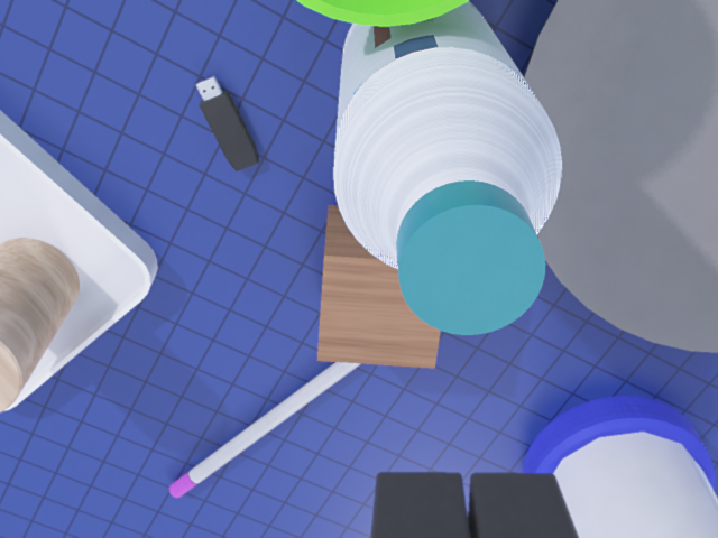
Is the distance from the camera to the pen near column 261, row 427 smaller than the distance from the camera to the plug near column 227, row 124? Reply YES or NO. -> NO
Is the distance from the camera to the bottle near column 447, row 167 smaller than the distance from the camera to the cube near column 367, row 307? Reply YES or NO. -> YES
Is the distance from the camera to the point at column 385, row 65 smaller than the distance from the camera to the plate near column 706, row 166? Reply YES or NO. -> YES
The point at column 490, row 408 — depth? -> Depth: 40.1 cm.
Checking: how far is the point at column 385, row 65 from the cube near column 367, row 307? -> Best guess: 12.1 cm.
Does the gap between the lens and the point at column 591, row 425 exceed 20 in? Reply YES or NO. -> NO
